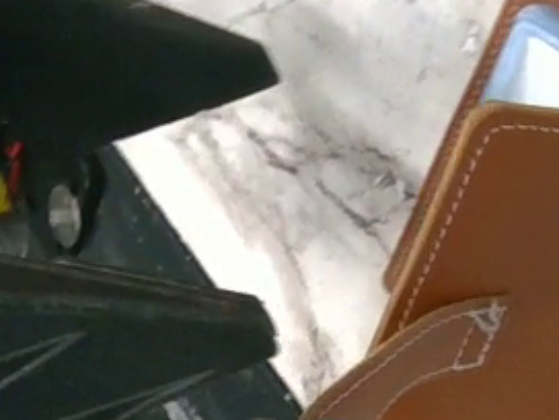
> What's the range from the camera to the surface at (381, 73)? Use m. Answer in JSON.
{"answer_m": 0.280}
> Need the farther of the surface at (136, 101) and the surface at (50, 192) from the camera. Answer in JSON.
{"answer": "surface at (50, 192)"}
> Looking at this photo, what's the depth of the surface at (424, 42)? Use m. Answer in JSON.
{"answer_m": 0.264}
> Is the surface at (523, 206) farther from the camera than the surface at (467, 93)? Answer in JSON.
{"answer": false}
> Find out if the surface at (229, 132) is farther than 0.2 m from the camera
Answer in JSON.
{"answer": true}
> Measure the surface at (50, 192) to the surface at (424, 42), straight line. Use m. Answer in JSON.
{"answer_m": 0.249}
